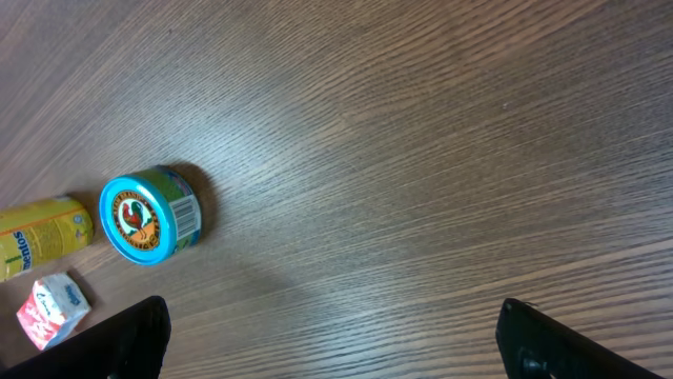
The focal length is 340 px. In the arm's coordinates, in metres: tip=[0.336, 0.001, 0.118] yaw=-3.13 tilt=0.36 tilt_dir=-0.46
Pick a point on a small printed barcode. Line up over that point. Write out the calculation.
Small printed barcode: pixel (185, 205)
Where the gripper would land: (400, 192)
Gap right in the image: about -0.158 m
Gap up in the image: about -0.022 m
Image right, in the arm's axes = (cos(yaw), sin(yaw)) = (cos(-3.13), sin(-3.13)) = (-1.000, -0.012)
Image up, in the arm's axes = (-sin(yaw), cos(yaw)) = (0.012, -1.000)
Move = gap right * image right + gap up * image up = -0.158 * (-1.000, -0.012) + (-0.022) * (0.012, -1.000) = (0.158, 0.024) m
New position = tip + move = (0.336, 0.001) + (0.158, 0.024) = (0.494, 0.025) m
Distance to move = sqrt(0.158^2 + 0.024^2) = 0.160 m
Lined up to begin with (within 0.02 m)? 0.160 >= 0.02, so no
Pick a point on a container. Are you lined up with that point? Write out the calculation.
Container: pixel (148, 205)
Where the gripper would land: (400, 192)
Gap right in the image: about -0.177 m
Gap up in the image: about -0.019 m
Image right, in the arm's axes = (cos(yaw), sin(yaw)) = (cos(-3.13), sin(-3.13)) = (-1.000, -0.012)
Image up, in the arm's axes = (-sin(yaw), cos(yaw)) = (0.012, -1.000)
Move = gap right * image right + gap up * image up = -0.177 * (-1.000, -0.012) + (-0.019) * (0.012, -1.000) = (0.177, 0.021) m
New position = tip + move = (0.336, 0.001) + (0.177, 0.021) = (0.513, 0.022) m
Distance to move = sqrt(0.177^2 + 0.021^2) = 0.178 m
Lined up (within 0.02 m)? 0.178 >= 0.02, so no
